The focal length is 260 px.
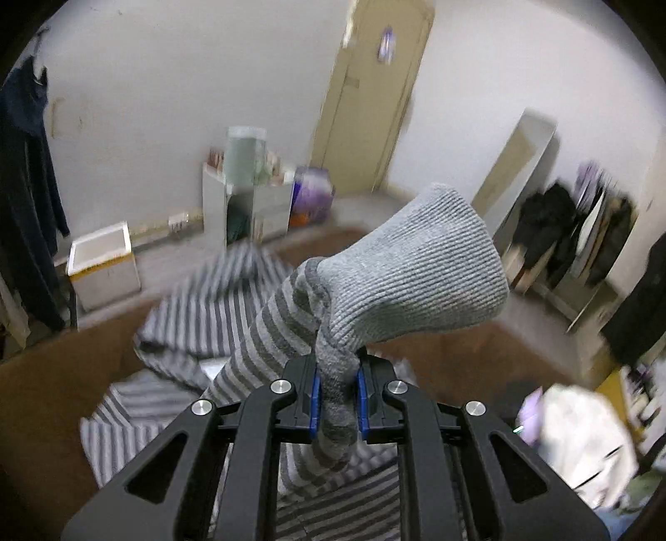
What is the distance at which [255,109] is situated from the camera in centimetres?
110.0

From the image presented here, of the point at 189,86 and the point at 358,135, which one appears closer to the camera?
the point at 189,86

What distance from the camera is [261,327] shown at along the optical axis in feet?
0.444

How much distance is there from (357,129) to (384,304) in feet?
6.731

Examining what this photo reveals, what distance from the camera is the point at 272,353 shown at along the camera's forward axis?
0.429ft

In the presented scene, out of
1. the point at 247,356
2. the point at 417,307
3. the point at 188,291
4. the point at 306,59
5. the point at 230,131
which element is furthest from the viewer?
the point at 306,59

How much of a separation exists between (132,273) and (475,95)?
2.636 meters

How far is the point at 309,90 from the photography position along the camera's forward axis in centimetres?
124.8

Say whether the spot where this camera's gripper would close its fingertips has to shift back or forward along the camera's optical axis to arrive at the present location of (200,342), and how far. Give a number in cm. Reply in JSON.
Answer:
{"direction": "forward", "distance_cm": 18.9}

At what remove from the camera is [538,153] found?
1.501 metres

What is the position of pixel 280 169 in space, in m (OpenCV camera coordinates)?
(-0.285, -0.565, 1.267)

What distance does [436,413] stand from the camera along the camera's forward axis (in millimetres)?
65

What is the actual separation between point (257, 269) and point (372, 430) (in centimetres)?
41.2

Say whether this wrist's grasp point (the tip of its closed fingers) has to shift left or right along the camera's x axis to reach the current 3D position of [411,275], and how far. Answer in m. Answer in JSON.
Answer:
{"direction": "right", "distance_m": 0.028}

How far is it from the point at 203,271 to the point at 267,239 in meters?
0.992

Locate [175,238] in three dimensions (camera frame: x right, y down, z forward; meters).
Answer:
(-0.846, -0.199, 1.171)

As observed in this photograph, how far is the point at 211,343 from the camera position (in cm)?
32.8

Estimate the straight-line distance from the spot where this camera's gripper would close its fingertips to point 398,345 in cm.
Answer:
34.6

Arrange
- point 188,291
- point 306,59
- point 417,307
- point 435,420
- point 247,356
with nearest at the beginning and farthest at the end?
1. point 435,420
2. point 417,307
3. point 247,356
4. point 188,291
5. point 306,59

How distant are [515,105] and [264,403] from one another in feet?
7.937

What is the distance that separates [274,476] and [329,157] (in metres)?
1.942

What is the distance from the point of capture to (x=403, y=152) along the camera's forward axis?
2205 millimetres

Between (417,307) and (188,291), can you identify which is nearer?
(417,307)

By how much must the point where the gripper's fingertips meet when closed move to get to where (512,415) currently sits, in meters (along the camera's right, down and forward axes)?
(0.141, 0.076, 0.013)

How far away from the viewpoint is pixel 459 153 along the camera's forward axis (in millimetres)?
1855

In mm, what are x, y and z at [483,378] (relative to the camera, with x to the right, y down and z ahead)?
(296, 203, 418)

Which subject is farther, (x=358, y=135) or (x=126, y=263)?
(x=358, y=135)
